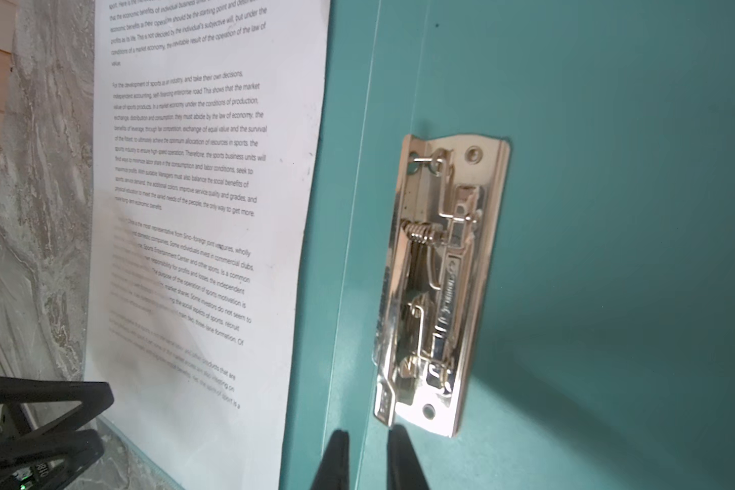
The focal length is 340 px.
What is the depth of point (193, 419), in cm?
20.4
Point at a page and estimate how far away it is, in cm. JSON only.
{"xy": [210, 29], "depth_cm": 18.2}
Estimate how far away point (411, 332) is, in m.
0.13
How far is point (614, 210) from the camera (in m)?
0.10
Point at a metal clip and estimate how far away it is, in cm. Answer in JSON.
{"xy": [452, 170], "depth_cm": 11.9}
